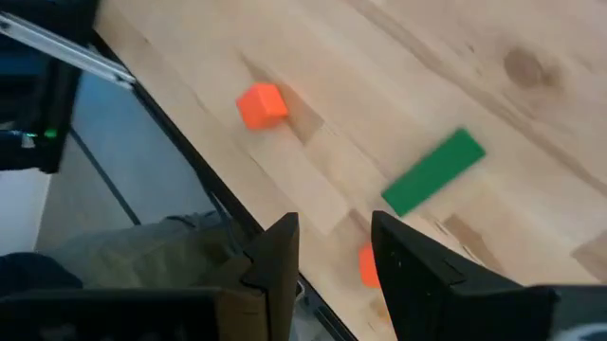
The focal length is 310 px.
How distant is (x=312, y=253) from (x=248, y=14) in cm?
23.8

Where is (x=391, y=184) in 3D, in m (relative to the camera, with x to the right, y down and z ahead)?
(0.067, 0.010, 0.248)

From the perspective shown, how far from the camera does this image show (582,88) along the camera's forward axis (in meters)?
0.18

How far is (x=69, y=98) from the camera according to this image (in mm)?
485

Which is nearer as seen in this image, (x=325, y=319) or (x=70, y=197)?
(x=325, y=319)

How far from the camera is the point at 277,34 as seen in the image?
0.28 meters

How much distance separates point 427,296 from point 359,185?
0.648 feet

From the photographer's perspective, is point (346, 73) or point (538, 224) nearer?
point (538, 224)

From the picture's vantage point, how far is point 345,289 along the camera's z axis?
285 mm

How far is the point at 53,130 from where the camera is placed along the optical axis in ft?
1.67

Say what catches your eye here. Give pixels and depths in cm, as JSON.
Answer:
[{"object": "green bar", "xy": [433, 170], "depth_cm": 22.7}, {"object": "salmon cube", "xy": [261, 104], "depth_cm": 26.6}]

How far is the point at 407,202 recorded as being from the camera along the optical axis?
0.24m

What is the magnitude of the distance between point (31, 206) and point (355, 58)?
107.83 inches

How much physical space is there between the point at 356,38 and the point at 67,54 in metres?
0.36

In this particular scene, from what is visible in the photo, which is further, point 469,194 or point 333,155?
point 333,155

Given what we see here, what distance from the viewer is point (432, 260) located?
2.71 inches

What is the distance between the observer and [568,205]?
0.630 feet

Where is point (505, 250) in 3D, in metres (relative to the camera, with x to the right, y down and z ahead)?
(0.138, 0.055, 0.214)
